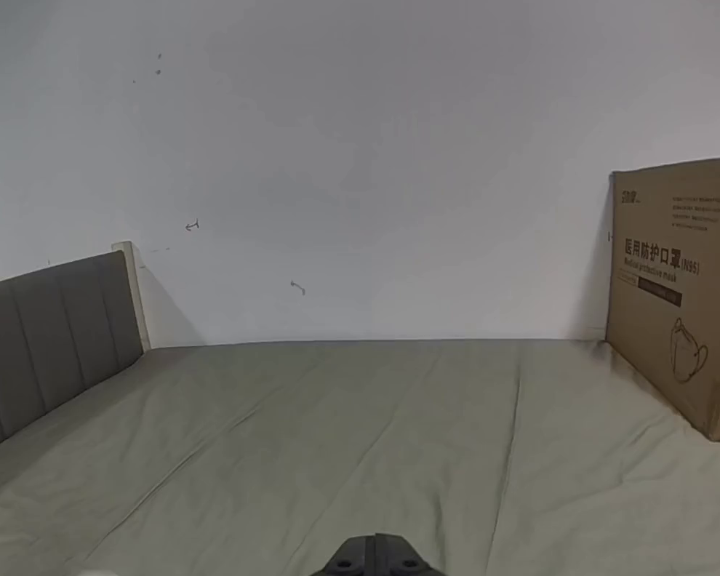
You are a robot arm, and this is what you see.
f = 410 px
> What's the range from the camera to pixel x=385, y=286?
119.9 cm
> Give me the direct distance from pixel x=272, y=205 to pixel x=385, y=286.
41.4 cm
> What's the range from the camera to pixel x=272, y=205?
120.7 cm
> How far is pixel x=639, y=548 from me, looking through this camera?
33.6 cm
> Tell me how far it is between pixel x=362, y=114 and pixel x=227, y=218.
50.5 cm
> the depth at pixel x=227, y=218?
123.6 cm
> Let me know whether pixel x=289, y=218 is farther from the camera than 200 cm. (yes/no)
no
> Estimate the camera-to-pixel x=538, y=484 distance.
48.5 cm
